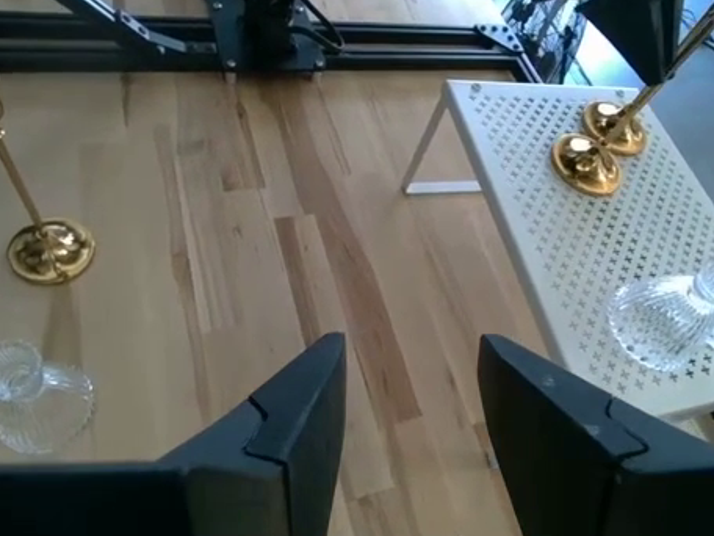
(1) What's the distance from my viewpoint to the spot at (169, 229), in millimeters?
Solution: Approximately 503 mm.
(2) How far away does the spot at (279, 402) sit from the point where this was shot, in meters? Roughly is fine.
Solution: Approximately 0.07 m.
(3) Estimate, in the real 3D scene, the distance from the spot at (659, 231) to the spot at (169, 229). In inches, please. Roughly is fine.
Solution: I get 18 in.
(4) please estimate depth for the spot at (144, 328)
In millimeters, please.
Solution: The camera is 448 mm from the spot at (144, 328).
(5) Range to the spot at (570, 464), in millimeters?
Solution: Maybe 67 mm.
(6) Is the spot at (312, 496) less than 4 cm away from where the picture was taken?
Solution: No.
